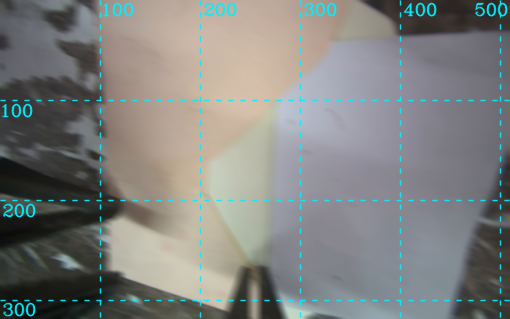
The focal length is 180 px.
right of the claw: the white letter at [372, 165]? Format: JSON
{"answer": true}
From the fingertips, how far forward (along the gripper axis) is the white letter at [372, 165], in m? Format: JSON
{"answer_m": 0.008}
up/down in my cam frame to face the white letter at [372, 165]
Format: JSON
{"answer": "up"}
